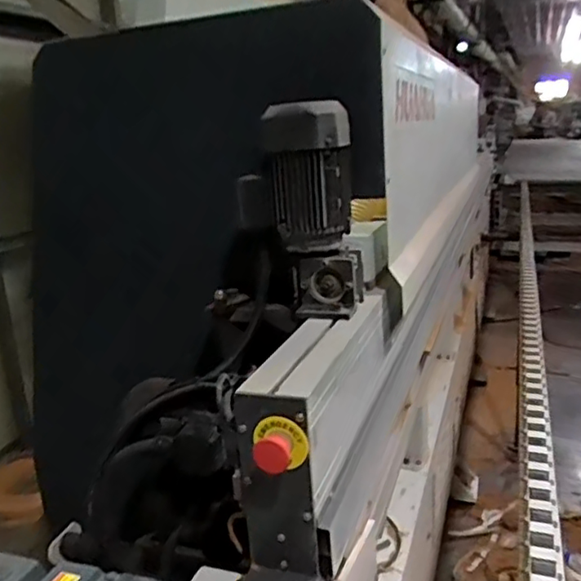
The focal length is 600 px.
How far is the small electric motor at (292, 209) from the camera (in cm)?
84.3
